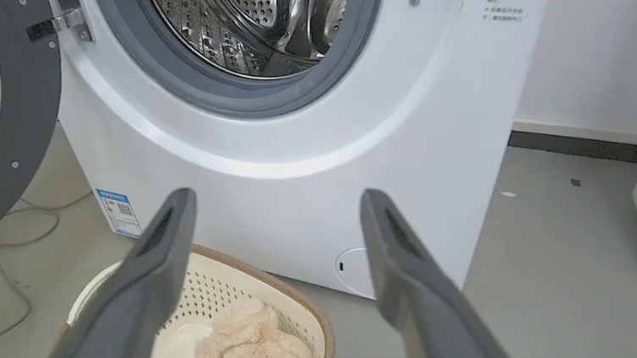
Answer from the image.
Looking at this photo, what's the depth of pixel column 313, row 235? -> 587 mm, roughly.
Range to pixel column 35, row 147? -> Close to 470 mm.
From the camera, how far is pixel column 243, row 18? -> It's roughly 814 mm from the lens.
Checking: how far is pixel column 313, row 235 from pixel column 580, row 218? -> They're about 527 mm apart.
